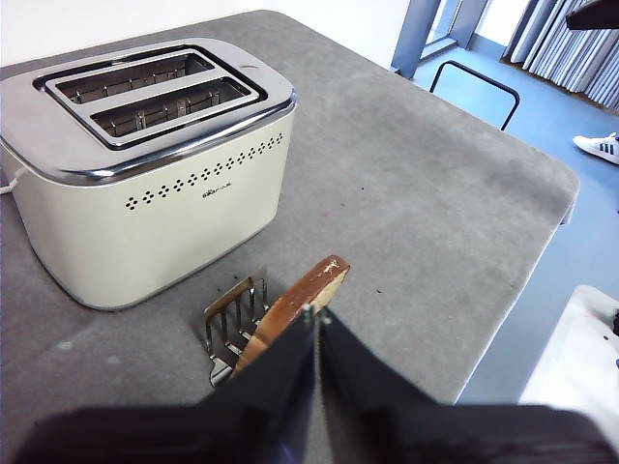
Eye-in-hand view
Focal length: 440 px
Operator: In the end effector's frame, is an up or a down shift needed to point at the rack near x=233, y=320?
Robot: down
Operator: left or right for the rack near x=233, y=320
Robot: left
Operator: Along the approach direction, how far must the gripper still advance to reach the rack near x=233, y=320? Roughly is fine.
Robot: around 27 centimetres
